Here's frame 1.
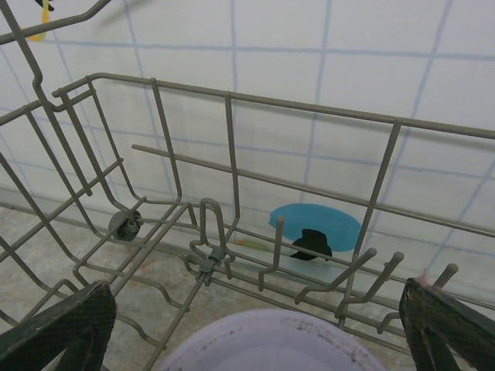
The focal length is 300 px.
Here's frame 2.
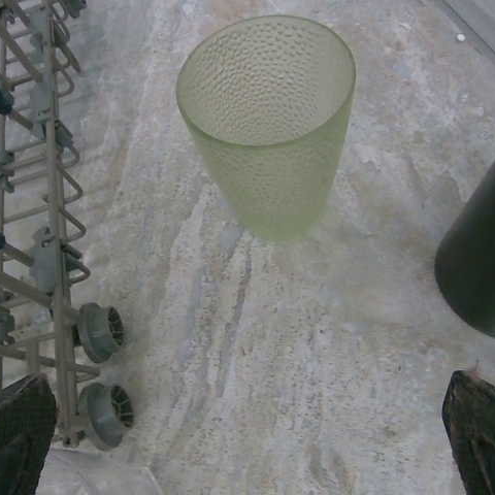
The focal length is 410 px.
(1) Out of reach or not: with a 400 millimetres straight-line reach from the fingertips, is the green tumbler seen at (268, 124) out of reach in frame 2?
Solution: No.
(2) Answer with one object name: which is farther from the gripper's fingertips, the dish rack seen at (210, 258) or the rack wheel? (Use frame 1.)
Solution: The rack wheel.
